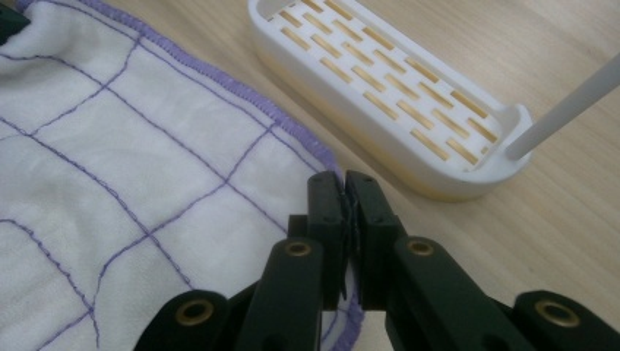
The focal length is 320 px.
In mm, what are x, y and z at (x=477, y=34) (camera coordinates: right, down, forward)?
(111, -93, 206)

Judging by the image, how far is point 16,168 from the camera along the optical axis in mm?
154

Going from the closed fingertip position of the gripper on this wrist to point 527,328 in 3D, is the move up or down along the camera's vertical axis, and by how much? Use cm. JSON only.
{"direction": "down", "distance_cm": 1.8}

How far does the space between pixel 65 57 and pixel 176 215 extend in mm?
121

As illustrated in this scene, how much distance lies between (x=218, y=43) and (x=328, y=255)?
164 millimetres

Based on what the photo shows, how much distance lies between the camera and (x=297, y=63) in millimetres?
163

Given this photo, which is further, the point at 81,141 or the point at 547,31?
the point at 547,31

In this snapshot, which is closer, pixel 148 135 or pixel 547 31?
pixel 148 135

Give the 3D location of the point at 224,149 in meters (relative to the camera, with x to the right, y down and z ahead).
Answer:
(-0.043, -0.014, 0.161)

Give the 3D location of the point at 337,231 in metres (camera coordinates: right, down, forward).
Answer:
(0.007, 0.014, 0.078)

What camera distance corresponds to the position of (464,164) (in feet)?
0.50

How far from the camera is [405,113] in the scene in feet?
0.54

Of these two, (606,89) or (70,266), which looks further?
(70,266)

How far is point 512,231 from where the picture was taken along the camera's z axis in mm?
153

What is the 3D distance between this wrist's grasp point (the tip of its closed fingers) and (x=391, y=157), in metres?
0.06

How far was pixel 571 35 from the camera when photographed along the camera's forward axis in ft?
0.69

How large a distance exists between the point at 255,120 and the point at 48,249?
0.11 metres

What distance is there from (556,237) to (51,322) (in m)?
0.23

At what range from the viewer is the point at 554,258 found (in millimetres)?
149

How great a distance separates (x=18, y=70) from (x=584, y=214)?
30.8cm

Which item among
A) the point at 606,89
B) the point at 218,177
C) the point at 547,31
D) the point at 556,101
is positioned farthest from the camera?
the point at 547,31

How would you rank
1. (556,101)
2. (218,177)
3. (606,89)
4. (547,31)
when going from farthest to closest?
(547,31) → (556,101) → (218,177) → (606,89)

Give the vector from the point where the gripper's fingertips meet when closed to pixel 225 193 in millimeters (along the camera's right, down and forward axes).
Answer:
(-49, 0, 41)

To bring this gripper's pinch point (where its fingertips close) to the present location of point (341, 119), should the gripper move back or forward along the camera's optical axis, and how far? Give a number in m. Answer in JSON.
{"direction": "forward", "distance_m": 0.052}

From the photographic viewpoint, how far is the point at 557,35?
0.21 meters

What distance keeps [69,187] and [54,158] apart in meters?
0.02

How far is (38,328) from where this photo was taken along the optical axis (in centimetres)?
12.9
